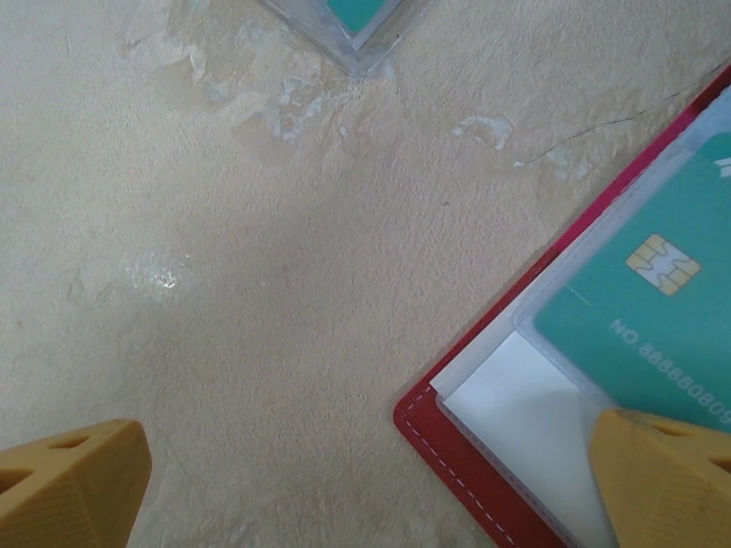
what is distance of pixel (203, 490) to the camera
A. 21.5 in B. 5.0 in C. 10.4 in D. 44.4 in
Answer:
B
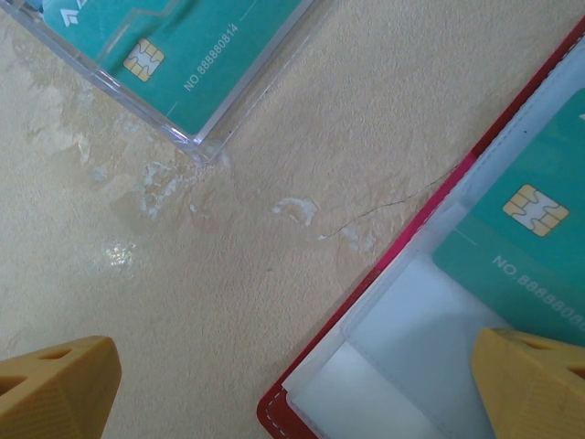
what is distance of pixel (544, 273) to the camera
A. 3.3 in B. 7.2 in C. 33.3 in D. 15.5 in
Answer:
A
